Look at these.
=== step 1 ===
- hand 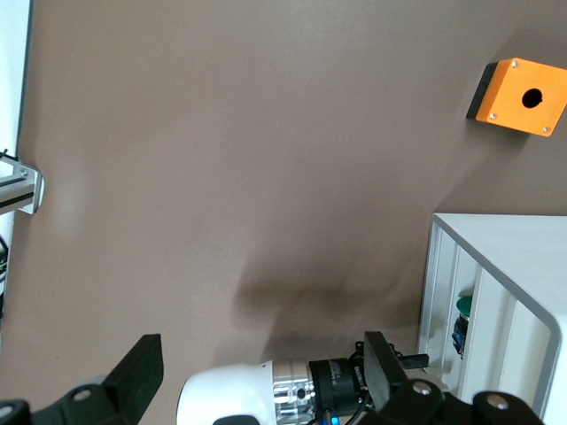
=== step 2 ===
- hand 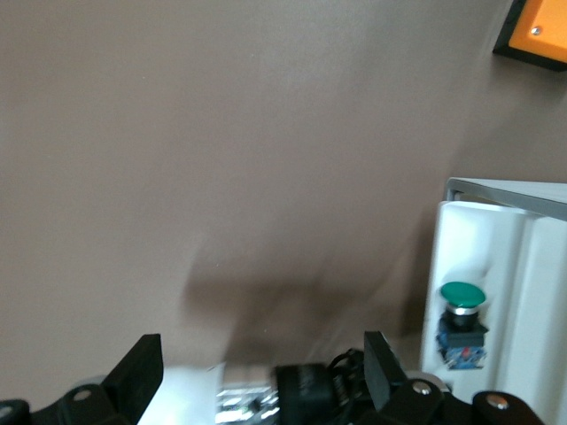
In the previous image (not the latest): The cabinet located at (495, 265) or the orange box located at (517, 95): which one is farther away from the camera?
the orange box

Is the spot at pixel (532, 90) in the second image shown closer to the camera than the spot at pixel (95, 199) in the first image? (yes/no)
yes

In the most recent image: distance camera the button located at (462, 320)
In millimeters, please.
341 mm

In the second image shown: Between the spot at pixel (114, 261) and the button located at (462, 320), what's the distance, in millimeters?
421 mm

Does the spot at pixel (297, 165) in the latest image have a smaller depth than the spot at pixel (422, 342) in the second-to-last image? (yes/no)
yes

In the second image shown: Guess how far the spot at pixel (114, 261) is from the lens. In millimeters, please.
452 mm

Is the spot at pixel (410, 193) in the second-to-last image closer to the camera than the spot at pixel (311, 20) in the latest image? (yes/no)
no

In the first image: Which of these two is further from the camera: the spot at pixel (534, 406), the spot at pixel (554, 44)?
the spot at pixel (554, 44)

